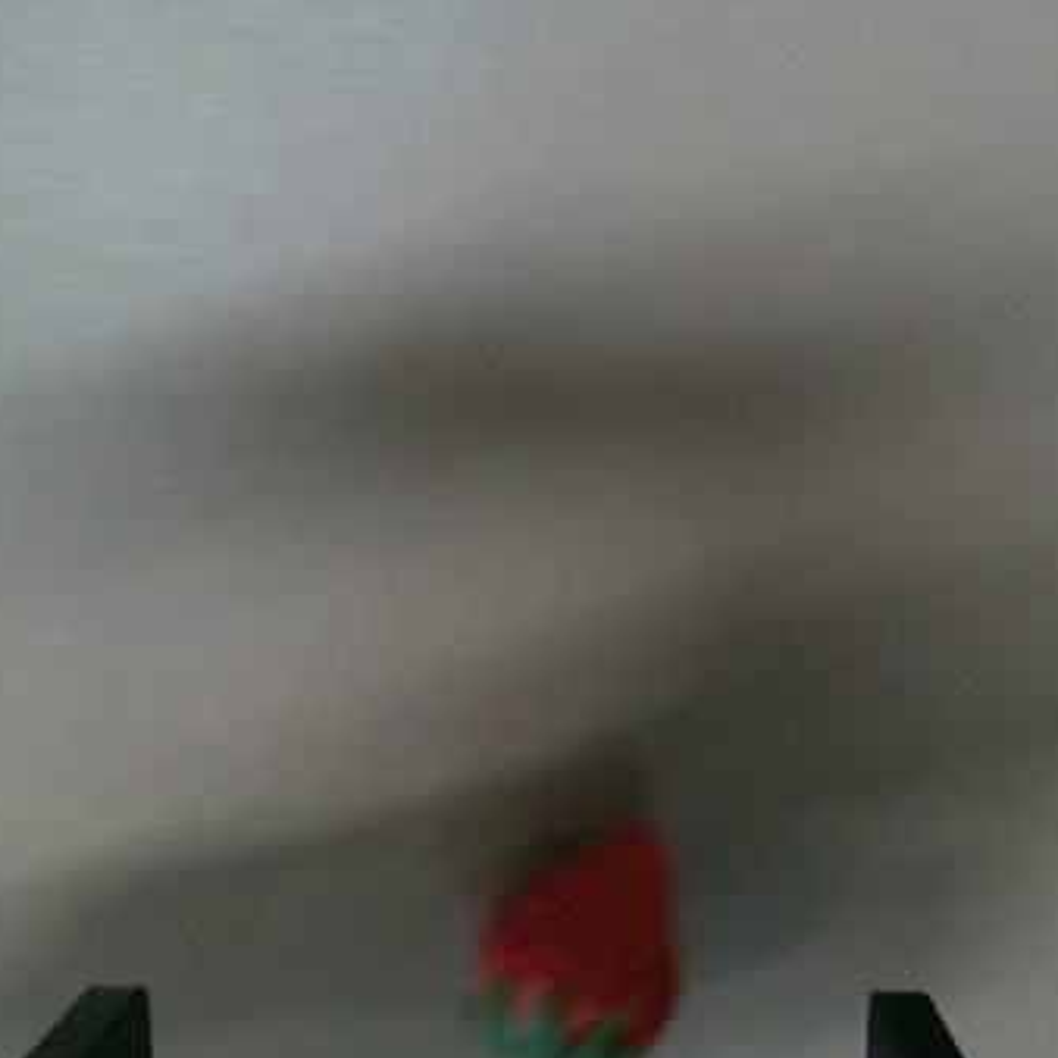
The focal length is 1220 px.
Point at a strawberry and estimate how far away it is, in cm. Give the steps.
Location: (574, 959)
Opposite edges: (473, 971), (673, 953)
Size in the image = sqrt((673 - 473)**2 + (971 - 953)**2) = 201 px
True size ~ 2.9 cm
Distance from the camera = focal length * true size / size in the image = 1220 * 2.9 / 201 = 17.6 cm
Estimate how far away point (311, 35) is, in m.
0.157
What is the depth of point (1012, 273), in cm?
17.7
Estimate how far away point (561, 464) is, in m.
0.176
